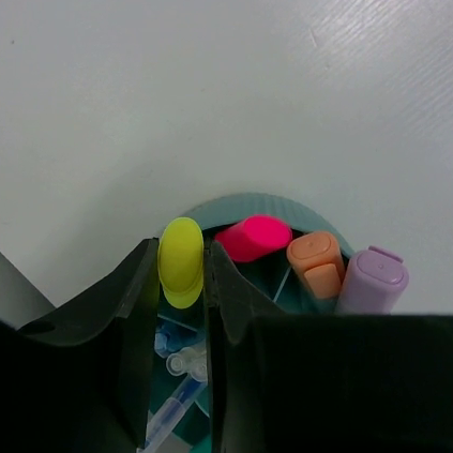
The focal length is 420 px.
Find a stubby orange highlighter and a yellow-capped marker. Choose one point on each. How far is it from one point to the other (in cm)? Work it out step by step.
Stubby orange highlighter: at (314, 253), depth ≈ 18.7 cm
Yellow-capped marker: at (180, 247), depth ≈ 14.7 cm
Offset across the image ≈ 5.9 cm
Depth offset = 18.7 - 14.7 = 4.0 cm
Distance = √(offset across the image² + depth offset²) = √(5.9² + 4.0²) = 7.1 cm
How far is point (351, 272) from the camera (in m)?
0.169
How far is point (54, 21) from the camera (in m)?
0.292
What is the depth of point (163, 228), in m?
0.317
